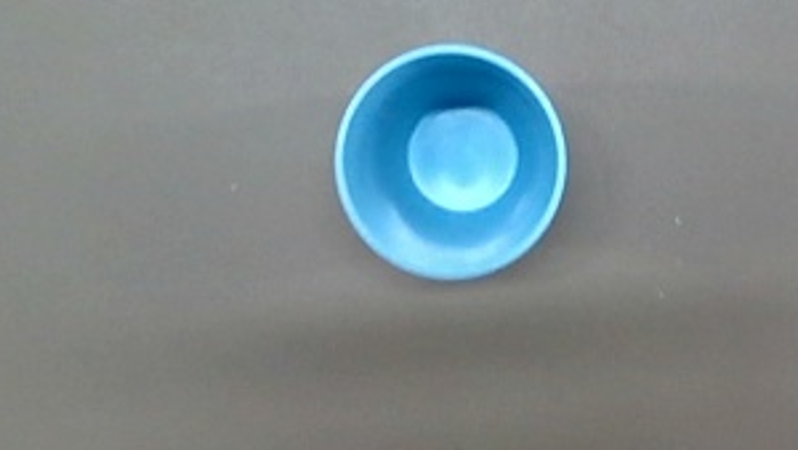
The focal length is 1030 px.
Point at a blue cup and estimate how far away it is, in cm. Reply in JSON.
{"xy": [450, 145], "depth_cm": 44.4}
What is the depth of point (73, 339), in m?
0.466
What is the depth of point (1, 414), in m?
0.473
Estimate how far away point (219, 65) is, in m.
0.440
